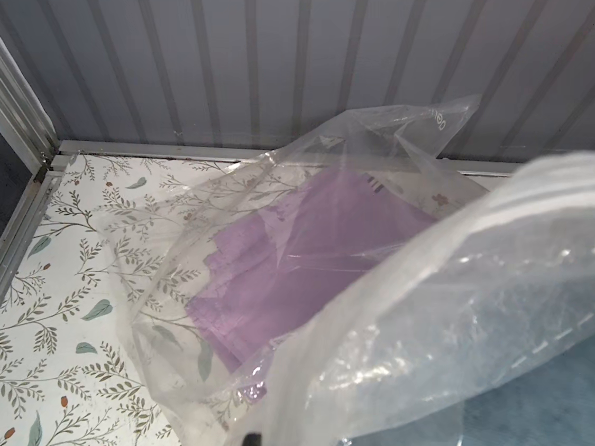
What is the distance between the spot at (257, 98) and the spot at (99, 28), measured point to point? In m, please. No need to be exact. Reply in plain English.
=> The distance of the spot at (257, 98) from the spot at (99, 28) is about 0.19 metres.
Depth reading at the spot at (99, 28)? In m, please. No need to be exact. Reply in plain English.
=> From the look of it, the spot at (99, 28) is 0.40 metres from the camera.
Along the viewing direction, how far away is the spot at (65, 147)? In m, please. No need to be exact. Reply in plain English.
=> The distance between the lens and the spot at (65, 147) is 0.51 metres.
Any idea how far the spot at (185, 179) is from the spot at (488, 126)? In m, please. No need to be exact. Reply in plain English.
=> The estimated distance from the spot at (488, 126) to the spot at (185, 179) is 0.40 metres.
I'd like the distance from the camera to the spot at (110, 11). In m, please. No need to be exact. Reply in plain English.
=> The distance between the lens and the spot at (110, 11) is 0.38 metres.
